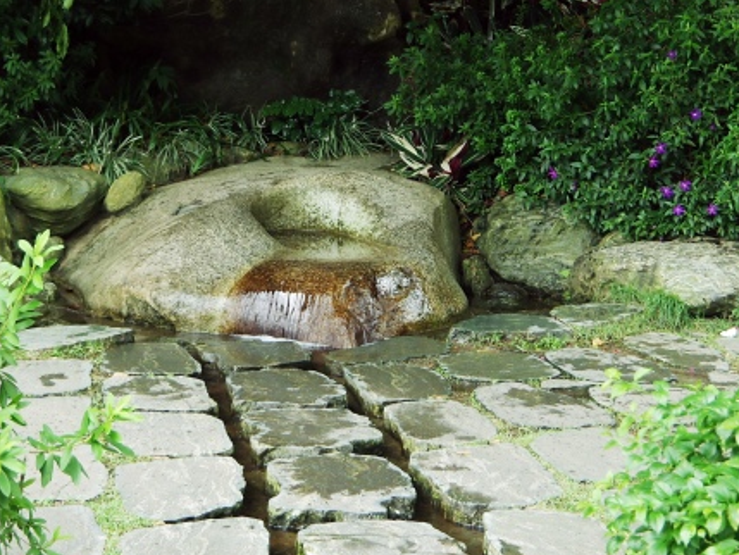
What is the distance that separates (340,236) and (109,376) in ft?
6.22

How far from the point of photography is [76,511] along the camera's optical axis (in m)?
2.63

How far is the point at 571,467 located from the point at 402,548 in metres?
0.72

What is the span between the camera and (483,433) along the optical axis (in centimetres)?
332

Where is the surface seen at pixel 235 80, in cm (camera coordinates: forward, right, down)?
(692, -89, -131)

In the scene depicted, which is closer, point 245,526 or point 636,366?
point 245,526

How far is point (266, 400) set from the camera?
3657 mm

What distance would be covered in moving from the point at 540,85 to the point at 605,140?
1.55 ft

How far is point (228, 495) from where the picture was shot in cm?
279

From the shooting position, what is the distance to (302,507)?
9.05 ft

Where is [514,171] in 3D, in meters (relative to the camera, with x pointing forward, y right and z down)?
(5.74, 0.77, -0.58)

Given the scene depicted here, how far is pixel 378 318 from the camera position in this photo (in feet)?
15.7

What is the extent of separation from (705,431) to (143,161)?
4660 mm

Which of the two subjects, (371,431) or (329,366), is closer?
(371,431)

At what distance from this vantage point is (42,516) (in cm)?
260

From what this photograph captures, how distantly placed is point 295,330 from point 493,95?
1808 mm

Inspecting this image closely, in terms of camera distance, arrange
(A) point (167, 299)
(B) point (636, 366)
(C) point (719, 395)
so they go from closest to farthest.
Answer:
(C) point (719, 395), (B) point (636, 366), (A) point (167, 299)

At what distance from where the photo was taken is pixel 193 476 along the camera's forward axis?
2.90 metres

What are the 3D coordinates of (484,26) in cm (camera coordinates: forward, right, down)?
(721, 78, -172)

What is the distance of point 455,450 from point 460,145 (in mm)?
3188

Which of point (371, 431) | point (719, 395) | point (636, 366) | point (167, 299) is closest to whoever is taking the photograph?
point (719, 395)

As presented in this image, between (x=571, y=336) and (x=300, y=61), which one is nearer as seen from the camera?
(x=571, y=336)

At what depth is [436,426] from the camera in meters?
3.38
